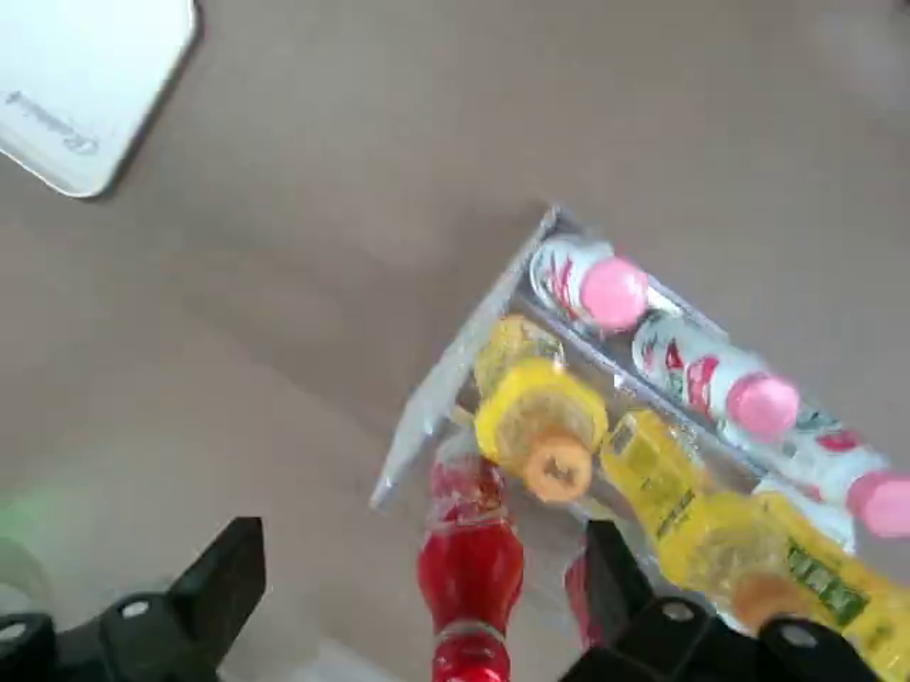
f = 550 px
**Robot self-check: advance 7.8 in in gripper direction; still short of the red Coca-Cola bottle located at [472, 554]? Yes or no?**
No.

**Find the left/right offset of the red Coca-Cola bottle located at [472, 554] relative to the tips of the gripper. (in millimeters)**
14 to the right

